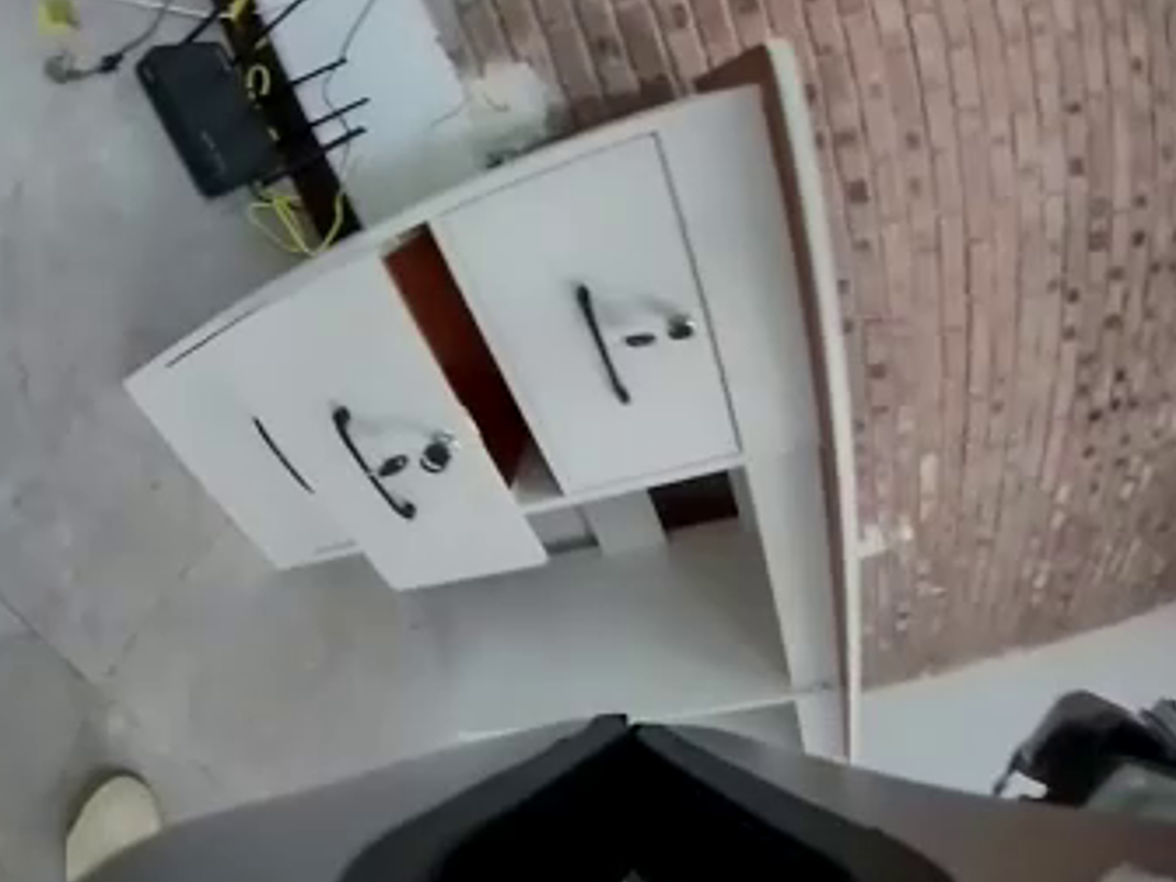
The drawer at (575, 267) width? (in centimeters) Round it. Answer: 18cm
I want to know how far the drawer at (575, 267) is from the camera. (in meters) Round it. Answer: 0.41m
